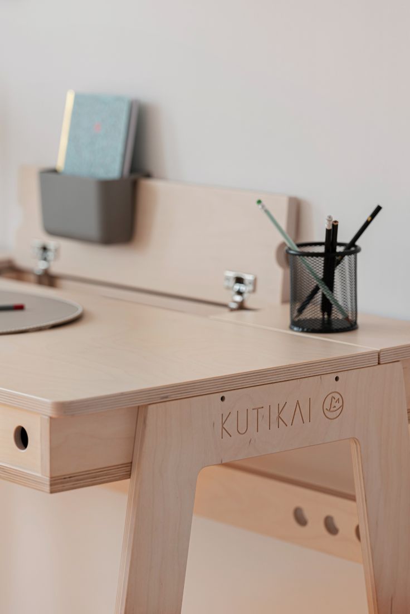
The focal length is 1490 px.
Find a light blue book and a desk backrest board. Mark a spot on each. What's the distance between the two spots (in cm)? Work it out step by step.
Light blue book: at (94, 135), depth ≈ 208.4 cm
Desk backrest board: at (176, 242), depth ≈ 204.4 cm
Offset in the image plane ≈ 19.1 cm
Depth offset = 208.4 − 204.4 = 4.0 cm
Total distance = √(offset in the image plane² + depth offset²) = √(19.1² + 4.0²) = 19.5 cm
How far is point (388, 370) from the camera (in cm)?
167.6
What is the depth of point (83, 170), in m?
2.10
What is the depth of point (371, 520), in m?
1.67
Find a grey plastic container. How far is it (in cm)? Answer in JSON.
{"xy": [88, 207], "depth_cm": 206.6}
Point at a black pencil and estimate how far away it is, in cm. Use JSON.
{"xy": [340, 257], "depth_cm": 172.3}
